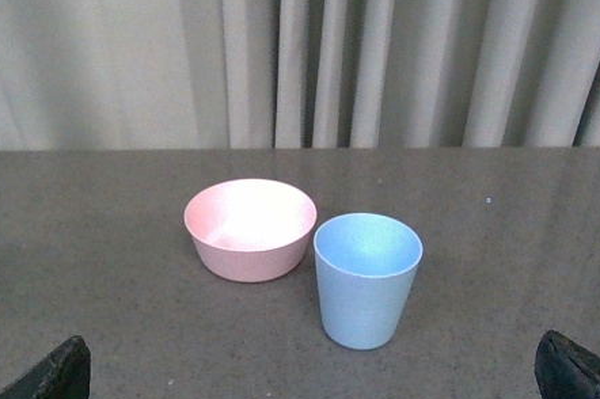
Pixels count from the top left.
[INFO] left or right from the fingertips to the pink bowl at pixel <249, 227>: Left.
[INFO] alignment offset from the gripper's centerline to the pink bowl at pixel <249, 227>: 1in left, then 8in down.
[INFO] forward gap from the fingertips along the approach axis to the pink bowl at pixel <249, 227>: 16in.
